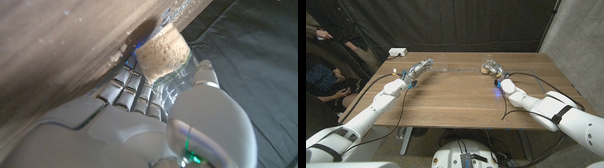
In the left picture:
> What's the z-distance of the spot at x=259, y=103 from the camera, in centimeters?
50.8 cm
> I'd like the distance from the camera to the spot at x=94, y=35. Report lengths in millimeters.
71 mm
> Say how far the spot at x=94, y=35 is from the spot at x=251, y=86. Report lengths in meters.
0.682 m
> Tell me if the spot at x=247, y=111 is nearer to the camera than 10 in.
no
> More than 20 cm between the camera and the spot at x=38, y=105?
no
